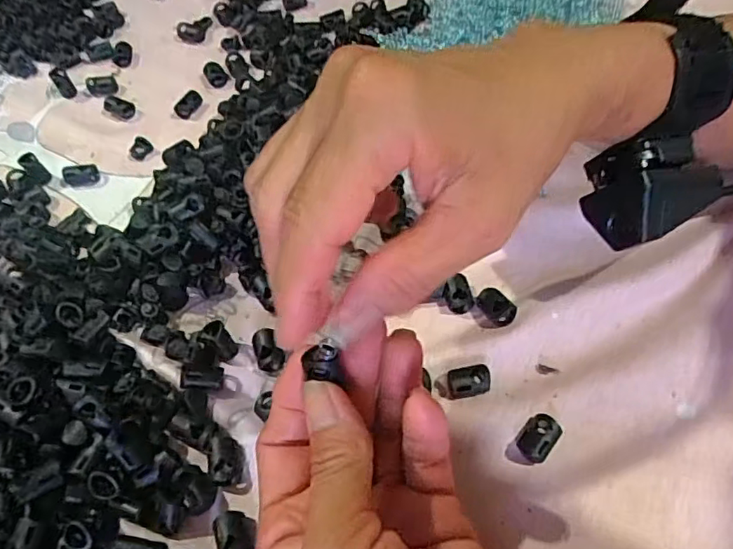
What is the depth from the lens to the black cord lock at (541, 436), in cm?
24.8
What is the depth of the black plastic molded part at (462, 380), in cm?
26.6
